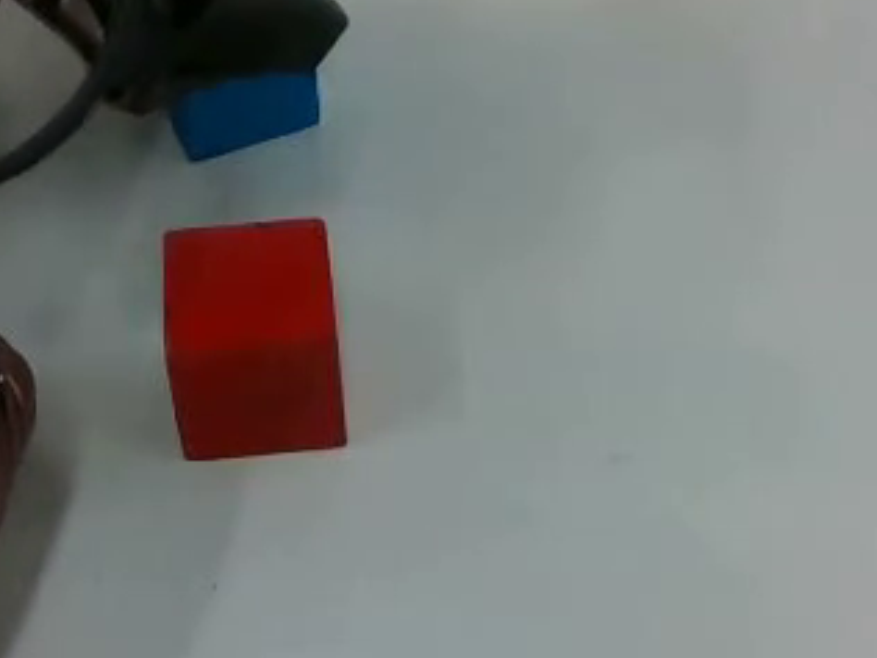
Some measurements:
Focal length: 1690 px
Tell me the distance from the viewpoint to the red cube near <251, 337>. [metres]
0.462 m
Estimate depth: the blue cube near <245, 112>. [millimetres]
575 mm
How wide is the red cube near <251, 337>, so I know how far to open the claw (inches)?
1.9 in
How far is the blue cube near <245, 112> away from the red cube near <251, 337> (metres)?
0.141 m
